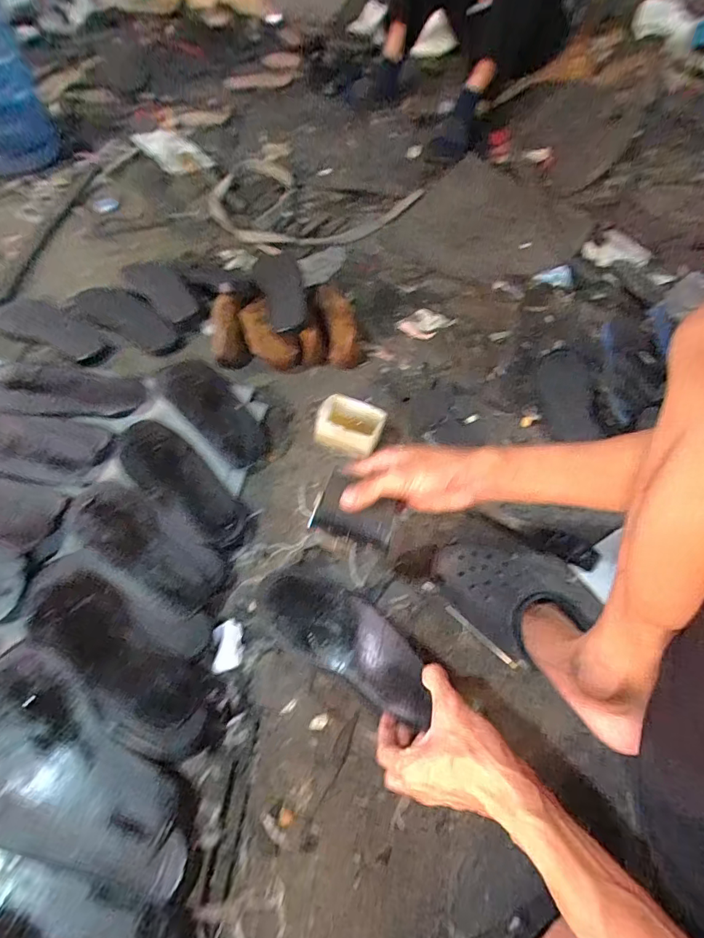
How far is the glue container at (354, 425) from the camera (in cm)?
72.1
